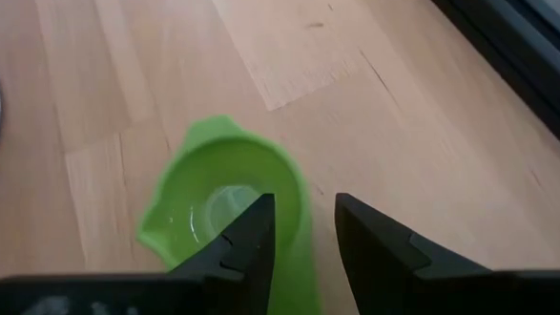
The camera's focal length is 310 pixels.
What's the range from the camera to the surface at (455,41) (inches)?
The surface at (455,41) sits about 5.4 inches away.
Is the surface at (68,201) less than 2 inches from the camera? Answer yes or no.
No.
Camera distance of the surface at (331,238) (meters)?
That's 0.113 meters.
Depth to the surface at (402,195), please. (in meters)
Estimated at 0.114 meters.
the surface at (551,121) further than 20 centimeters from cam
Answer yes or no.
No.
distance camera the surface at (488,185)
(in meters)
Its depth is about 0.113 meters.
